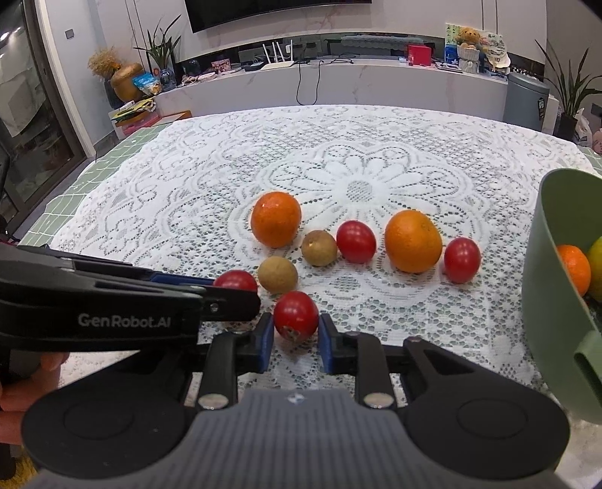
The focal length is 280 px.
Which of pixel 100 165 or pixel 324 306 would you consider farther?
pixel 100 165

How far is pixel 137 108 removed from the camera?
1.662 m

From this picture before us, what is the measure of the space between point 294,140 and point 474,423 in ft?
1.299

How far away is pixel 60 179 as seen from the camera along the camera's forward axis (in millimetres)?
1912

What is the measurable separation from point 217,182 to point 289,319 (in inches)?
9.32

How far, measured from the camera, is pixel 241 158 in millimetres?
366

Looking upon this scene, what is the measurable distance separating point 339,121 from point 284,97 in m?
1.387

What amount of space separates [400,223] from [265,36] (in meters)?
1.956

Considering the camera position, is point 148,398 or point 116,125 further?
point 116,125

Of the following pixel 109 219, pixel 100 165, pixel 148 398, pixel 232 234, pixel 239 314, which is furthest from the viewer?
pixel 100 165

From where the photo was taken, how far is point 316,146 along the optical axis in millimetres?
357

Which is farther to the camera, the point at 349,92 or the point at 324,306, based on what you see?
the point at 349,92

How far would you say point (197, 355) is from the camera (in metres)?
0.089

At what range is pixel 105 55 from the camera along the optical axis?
5.096 ft

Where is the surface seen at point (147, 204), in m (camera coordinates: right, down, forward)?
(-0.194, -0.064, 0.327)

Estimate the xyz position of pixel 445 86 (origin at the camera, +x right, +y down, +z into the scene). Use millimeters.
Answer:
(831, -935, 1213)

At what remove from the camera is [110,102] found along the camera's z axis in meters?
1.892

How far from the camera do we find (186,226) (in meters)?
0.277

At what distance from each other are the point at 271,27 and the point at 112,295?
2019mm

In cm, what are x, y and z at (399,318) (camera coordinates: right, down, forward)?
(6.7, 4.3, 17.5)

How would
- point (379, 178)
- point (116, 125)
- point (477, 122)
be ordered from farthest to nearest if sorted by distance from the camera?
1. point (116, 125)
2. point (477, 122)
3. point (379, 178)

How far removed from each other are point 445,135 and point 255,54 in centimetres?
180.2

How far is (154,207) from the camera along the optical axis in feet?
1.039
